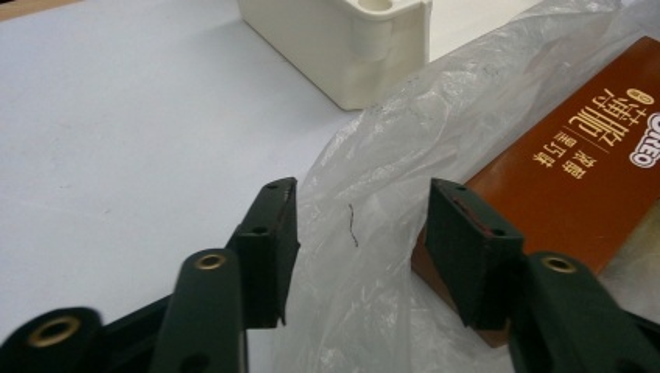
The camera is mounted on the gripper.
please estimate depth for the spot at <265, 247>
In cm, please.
7.4 cm
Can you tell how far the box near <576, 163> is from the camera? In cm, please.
14.4 cm
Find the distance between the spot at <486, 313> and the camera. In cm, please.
7.6 cm
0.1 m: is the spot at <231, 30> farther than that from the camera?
Yes
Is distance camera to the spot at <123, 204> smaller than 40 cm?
Yes
